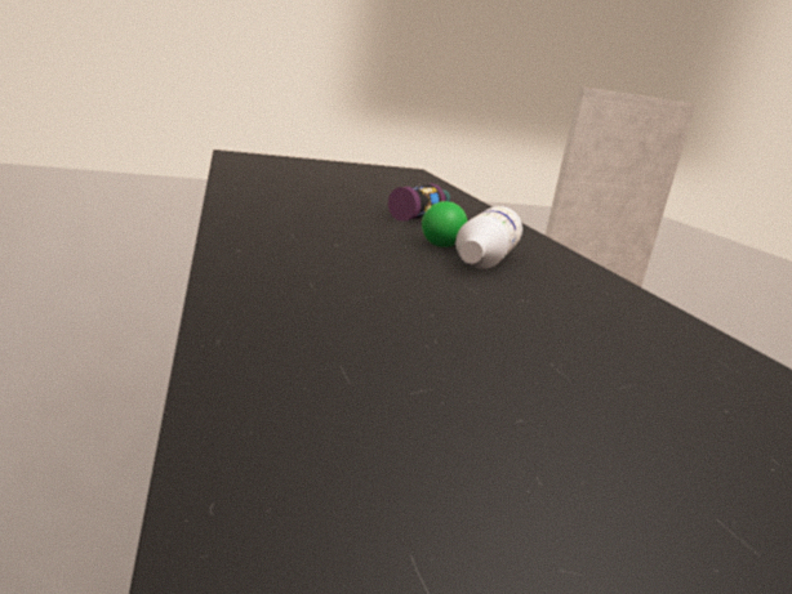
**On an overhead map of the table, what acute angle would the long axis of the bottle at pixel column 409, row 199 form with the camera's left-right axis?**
54 deg

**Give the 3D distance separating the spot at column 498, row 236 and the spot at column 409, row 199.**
260 mm

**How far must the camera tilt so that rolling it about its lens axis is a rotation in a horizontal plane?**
69 deg

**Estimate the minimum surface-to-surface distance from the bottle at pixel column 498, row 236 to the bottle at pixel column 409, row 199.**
129 mm

